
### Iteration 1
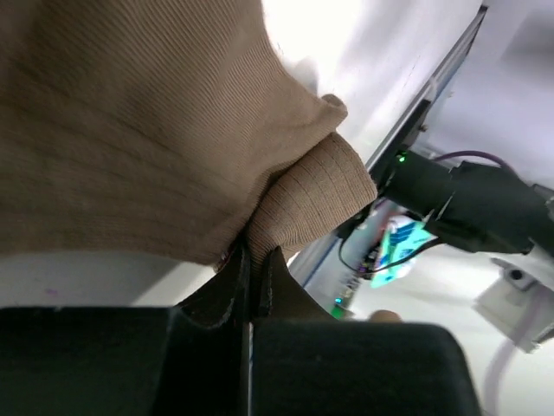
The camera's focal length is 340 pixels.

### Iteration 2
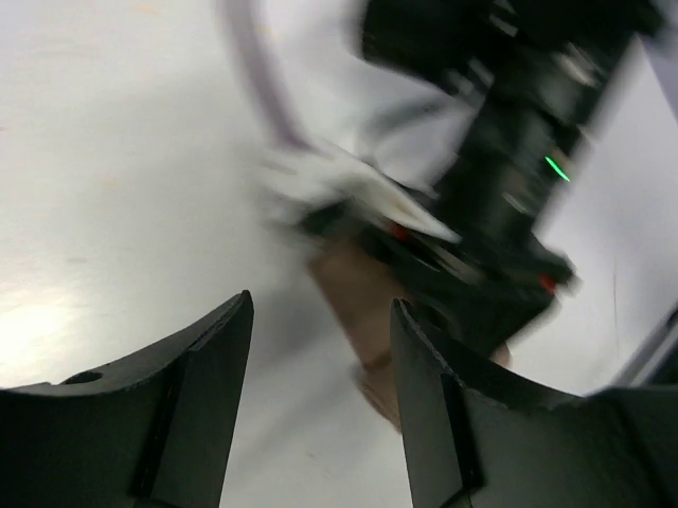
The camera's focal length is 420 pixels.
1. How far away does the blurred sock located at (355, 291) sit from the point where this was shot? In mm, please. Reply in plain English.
That's 265 mm.
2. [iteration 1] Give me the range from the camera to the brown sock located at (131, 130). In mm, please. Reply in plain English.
Its depth is about 84 mm.
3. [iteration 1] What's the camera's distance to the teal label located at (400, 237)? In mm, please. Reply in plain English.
The depth is 763 mm.
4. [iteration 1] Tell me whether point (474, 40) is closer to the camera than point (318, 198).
nope
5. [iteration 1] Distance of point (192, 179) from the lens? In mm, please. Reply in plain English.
Its depth is about 110 mm.
